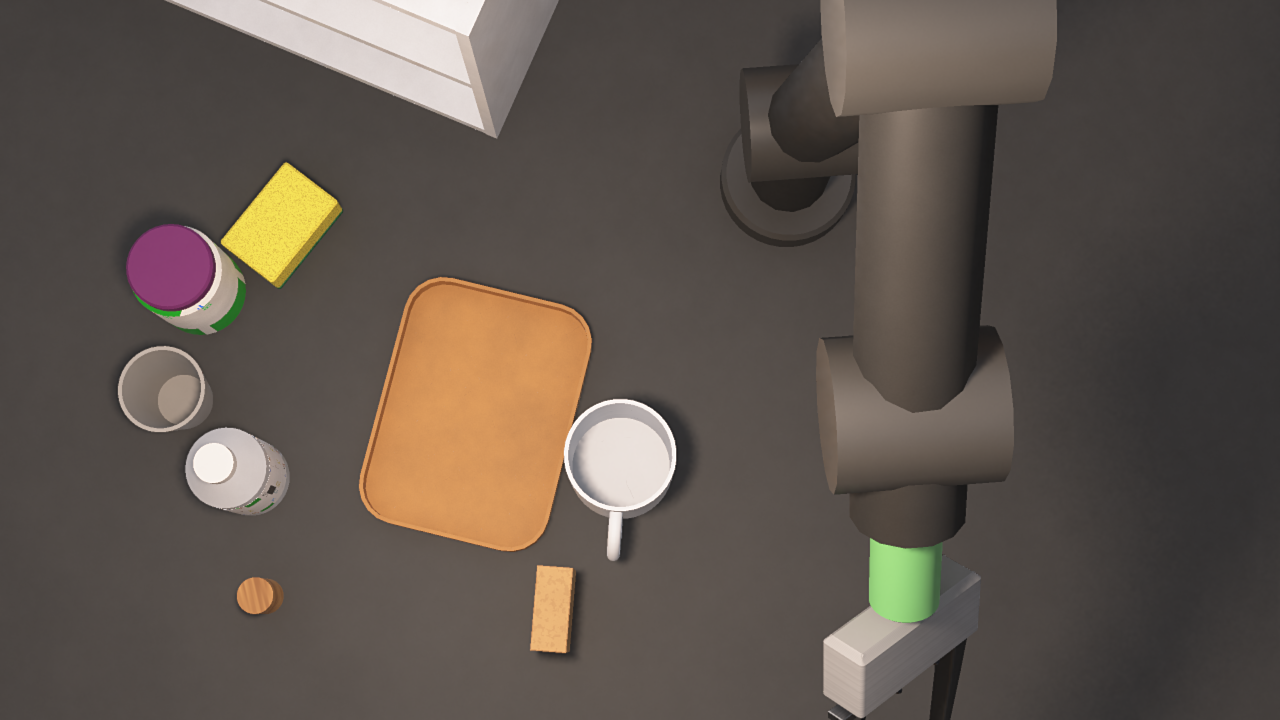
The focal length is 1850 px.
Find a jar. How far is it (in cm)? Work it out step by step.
Location: (185, 279)
Opposite edges: (161, 316), (211, 241)
Size in the image = sqrt((211 - 161)^2 + (316 - 241)^2) = 90 px
True size ≈ 7.0 cm
Depth = focal length * true size / size in the image = 1850 * 7.0 / 90 = 143.9 cm
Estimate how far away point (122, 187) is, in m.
1.563
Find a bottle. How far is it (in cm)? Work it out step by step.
Location: (237, 472)
Opposite edges: (219, 508), (255, 437)
Size in the image = sqrt((255 - 219)^2 + (508 - 437)^2) = 80 px
True size ≈ 6.1 cm
Depth = focal length * true size / size in the image = 1850 * 6.1 / 80 = 141.1 cm
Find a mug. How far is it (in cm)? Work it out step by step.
Location: (620, 462)
Opposite edges: (578, 496), (675, 447)
Size in the image = sqrt((675 - 578)^2 + (496 - 447)^2) = 109 px
True size ≈ 9.3 cm
Depth = focal length * true size / size in the image = 1850 * 9.3 / 109 = 157.8 cm
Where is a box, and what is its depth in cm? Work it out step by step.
Location: (553, 609)
Opposite edges: (549, 651), (556, 567)
Size in the image = sqrt((556 - 549)^2 + (651 - 567)^2) = 84 px
True size ≈ 6.5 cm
Depth = focal length * true size / size in the image = 1850 * 6.5 / 84 = 143.2 cm
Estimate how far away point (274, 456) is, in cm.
147.8
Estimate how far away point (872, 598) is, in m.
1.064
